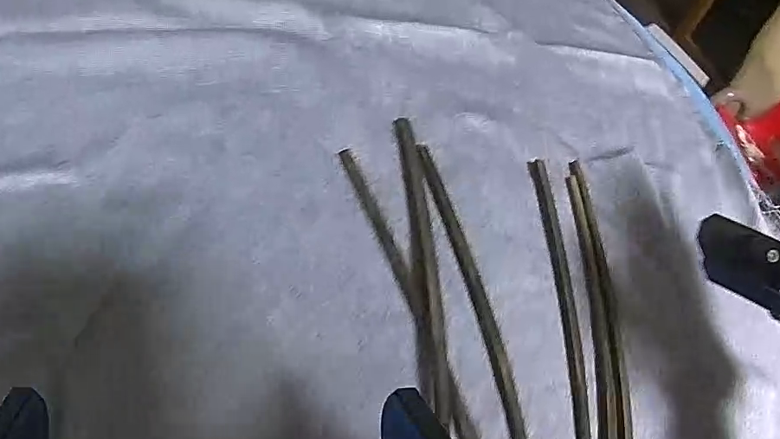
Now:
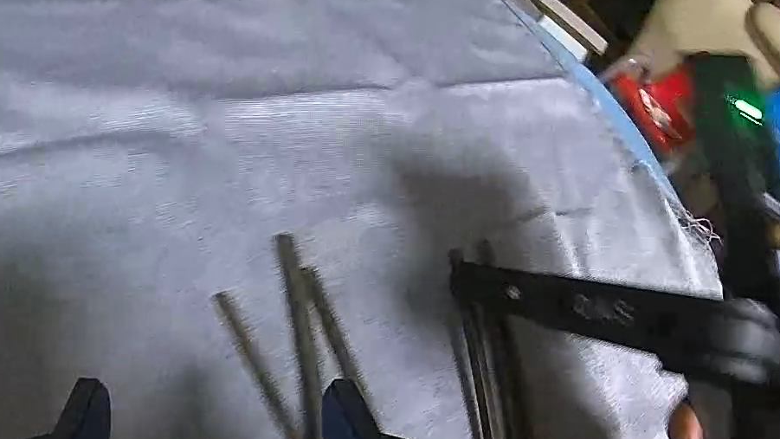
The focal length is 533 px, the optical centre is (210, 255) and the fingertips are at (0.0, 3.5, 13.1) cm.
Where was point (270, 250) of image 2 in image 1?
[388, 130]
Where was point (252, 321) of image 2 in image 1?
[372, 177]
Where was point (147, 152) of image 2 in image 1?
[284, 45]
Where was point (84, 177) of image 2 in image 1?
[229, 54]
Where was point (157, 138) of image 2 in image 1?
[293, 37]
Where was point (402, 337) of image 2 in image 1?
[504, 219]
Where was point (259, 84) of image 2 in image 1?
[381, 11]
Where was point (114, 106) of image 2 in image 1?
[257, 9]
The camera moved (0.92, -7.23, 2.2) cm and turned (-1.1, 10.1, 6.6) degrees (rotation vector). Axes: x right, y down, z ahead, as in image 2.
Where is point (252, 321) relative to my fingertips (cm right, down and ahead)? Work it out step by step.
Match in image 1: (372, 177)
Lens distortion: small
Without the rotation = (372, 177) rotated by (1.1, -10.1, -6.6) degrees = (264, 157)
Parallax in y = 157 - 321 = -164 px
Pixels from centre = 157 - 255 = -98 px
Depth = (focal length * move down - pixels from centre * move ahead) / parallax = (533 * (-7.23) - (-98) * 2.2) / (-164) = (-3853.59 - (-215.6)) / (-164) = -3637.99 / (-164) = 22.2 cm
Right of the camera = (x - centre x) * depth / focal length = (252 - 210) * 22.2 / 533 = 1.7 cm
Down from the camera = (y - centre y) * depth / focal length = (321 - 255) * 22.2 / 533 = 2.7 cm
From the fingertips = (right, down, depth) - fingertips = (1.7, 2.7, 22.2) - (0.0, 3.5, 13.1) = (1.7, -0.8, 9.1) cm
Is that point where the fingertips would close? no
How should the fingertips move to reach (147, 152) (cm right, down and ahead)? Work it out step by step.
Match in image 1: (284, 45)
Lens distortion: too large to triangulate
Depth by eye: about 25.0 cm
Right of the camera = (x - centre x) * depth / focal length = (147 - 210) * 25.0 / 533 = -3.0 cm
Down from the camera = (y - centre y) * depth / focal length = (152 - 255) * 25.0 / 533 = -4.8 cm
From the fingertips = (right, down, depth) - fingertips = (-3.0, -4.8, 25.0) - (0.0, 3.5, 13.1) = (-3.0, -8.3, 11.9) cm
Is that point where the fingertips would close? no
